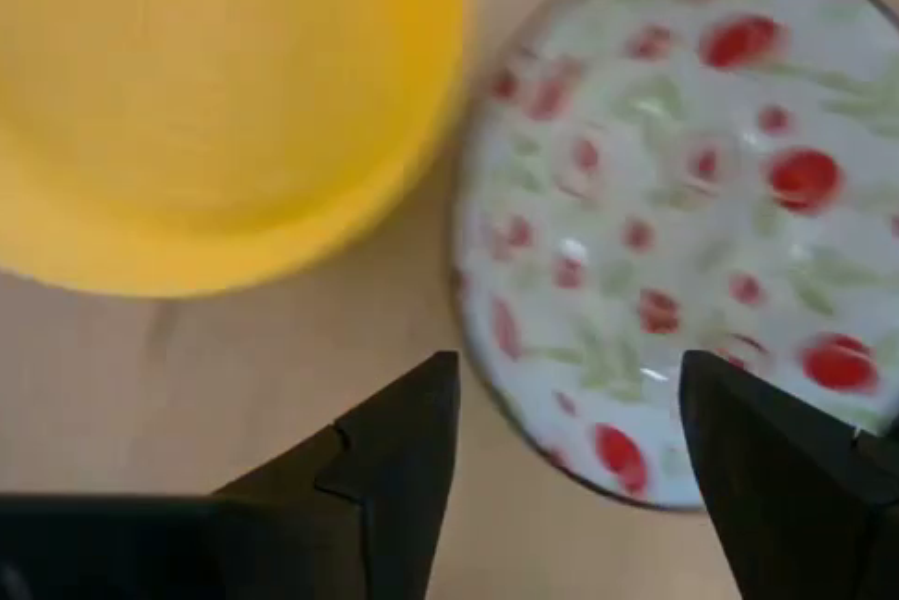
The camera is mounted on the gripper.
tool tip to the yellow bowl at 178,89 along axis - 0.045 m
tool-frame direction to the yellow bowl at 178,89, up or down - Up
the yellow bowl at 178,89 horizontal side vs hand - Left
